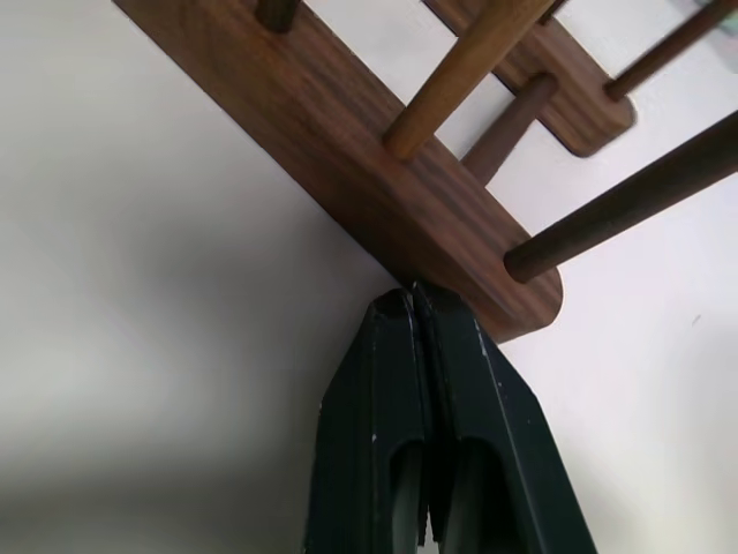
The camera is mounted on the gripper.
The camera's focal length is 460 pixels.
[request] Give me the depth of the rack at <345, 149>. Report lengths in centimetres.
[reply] 9.3cm.
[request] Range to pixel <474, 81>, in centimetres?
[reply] 7.9cm.
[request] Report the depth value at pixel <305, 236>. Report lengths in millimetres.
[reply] 104mm.
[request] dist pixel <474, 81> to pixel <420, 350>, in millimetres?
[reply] 48mm.
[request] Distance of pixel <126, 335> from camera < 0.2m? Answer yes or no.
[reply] Yes.
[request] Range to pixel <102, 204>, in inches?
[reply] 3.5in.
